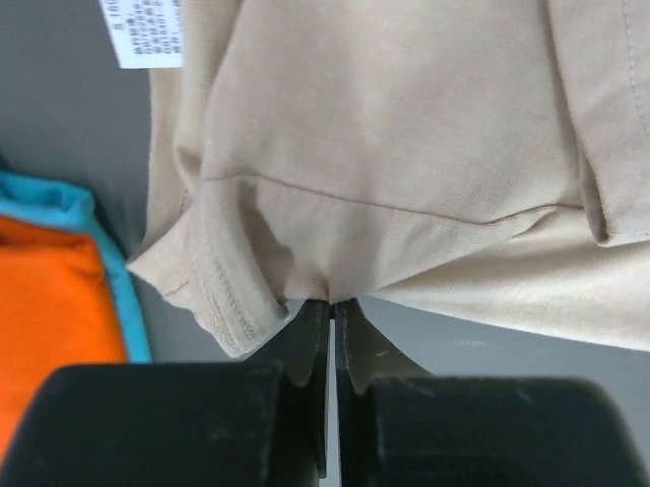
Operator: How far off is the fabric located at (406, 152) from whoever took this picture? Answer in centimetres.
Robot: 11.8
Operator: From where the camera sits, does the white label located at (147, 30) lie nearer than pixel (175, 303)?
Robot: yes
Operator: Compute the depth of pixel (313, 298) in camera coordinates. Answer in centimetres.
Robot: 12.8
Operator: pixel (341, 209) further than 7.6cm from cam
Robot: yes
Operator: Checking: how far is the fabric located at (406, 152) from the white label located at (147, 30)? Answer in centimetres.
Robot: 8.0
